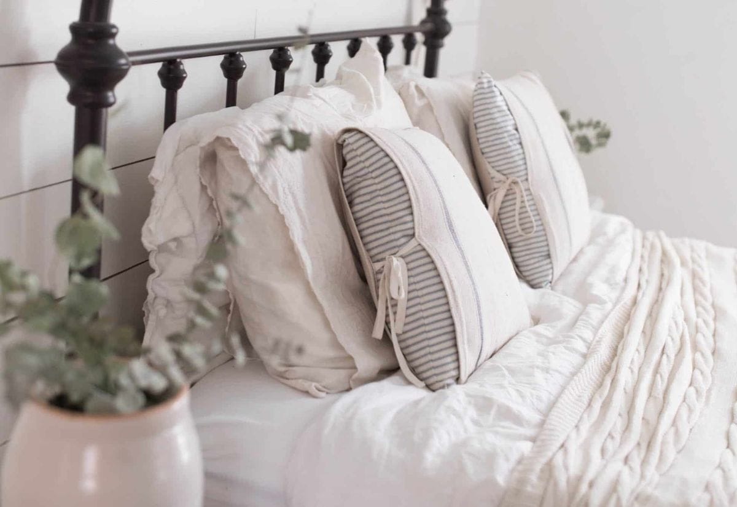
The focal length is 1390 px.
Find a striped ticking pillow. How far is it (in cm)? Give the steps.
Position in the image: (411, 255)
Edges: (371, 129), (451, 383)
Apparent span = sqrt((451 - 371)^2 + (383 - 129)^2) = 266 px
Real span: about 47.1 cm
Depth = focal length * real span / apparent span = 1390 * 47.1 / 266 = 246.1 cm
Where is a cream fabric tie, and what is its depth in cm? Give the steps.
Position in the image: (384, 306)
Edges: (390, 255), (409, 381)
Apparent span = sqrt((409 - 390)^2 + (381 - 255)^2) = 127 px
Real span: about 22.2 cm
Depth = focal length * real span / apparent span = 1390 * 22.2 / 127 = 243.0 cm
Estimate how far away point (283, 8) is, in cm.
293.7
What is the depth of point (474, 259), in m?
2.53
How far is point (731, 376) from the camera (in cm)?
258.7
